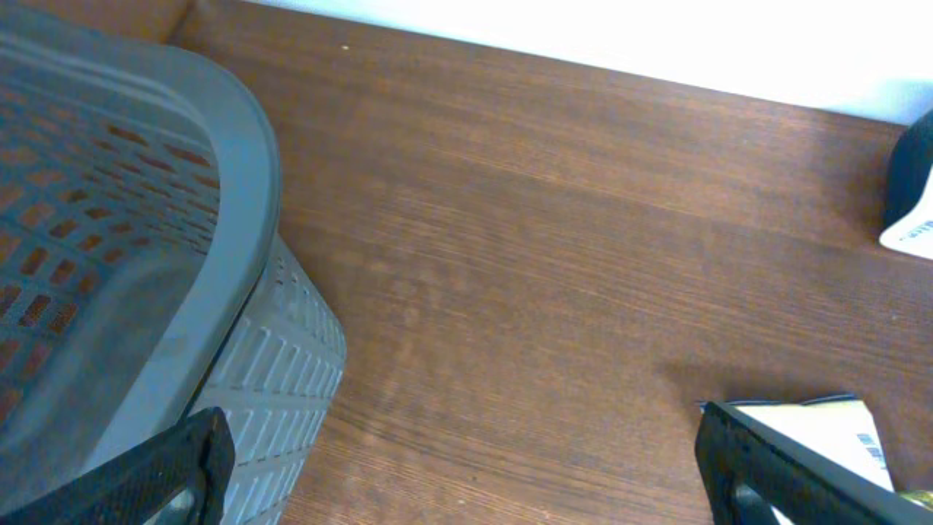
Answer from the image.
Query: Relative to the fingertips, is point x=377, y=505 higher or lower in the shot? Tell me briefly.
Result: Point x=377, y=505 is lower in the shot.
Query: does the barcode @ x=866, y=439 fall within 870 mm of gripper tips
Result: Yes.
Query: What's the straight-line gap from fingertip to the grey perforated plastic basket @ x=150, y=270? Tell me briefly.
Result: Something like 429 mm.
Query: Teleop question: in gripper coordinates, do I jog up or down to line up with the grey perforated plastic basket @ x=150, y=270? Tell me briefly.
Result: The gripper should go down.
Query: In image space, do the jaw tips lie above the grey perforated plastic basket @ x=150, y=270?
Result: No.
